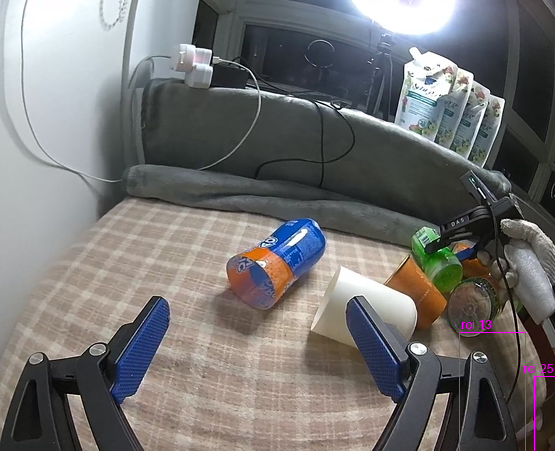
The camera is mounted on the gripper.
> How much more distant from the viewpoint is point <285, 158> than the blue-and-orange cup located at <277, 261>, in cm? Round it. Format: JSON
{"answer_cm": 16}
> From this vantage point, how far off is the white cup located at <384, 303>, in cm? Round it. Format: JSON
{"answer_cm": 20}
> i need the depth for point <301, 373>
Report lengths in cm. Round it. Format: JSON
{"answer_cm": 20}
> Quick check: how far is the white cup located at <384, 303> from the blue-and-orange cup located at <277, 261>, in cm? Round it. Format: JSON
{"answer_cm": 11}
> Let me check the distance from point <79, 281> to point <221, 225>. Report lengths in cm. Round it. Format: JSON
{"answer_cm": 22}
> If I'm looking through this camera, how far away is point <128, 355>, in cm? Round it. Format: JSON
{"answer_cm": 6}
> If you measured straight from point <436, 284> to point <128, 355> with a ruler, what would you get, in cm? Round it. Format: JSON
{"answer_cm": 39}
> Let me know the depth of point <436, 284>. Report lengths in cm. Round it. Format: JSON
{"answer_cm": 31}
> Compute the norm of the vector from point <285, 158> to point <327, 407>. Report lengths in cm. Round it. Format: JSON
{"answer_cm": 36}
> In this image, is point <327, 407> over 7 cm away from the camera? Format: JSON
{"answer": true}
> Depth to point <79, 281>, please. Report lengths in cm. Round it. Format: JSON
{"answer_cm": 21}
